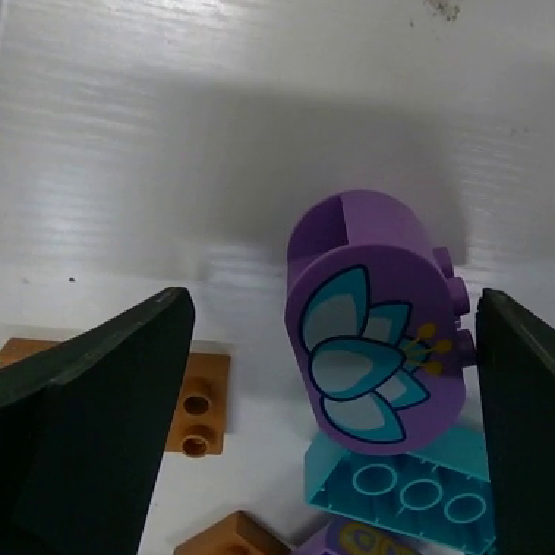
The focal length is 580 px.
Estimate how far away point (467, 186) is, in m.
0.152
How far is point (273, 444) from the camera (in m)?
0.187
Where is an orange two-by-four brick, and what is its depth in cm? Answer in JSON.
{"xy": [198, 425], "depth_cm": 17.0}
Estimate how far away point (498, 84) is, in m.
0.141
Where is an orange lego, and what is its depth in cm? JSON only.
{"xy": [233, 552], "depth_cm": 19.5}
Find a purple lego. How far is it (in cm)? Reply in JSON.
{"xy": [377, 299], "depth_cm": 12.8}
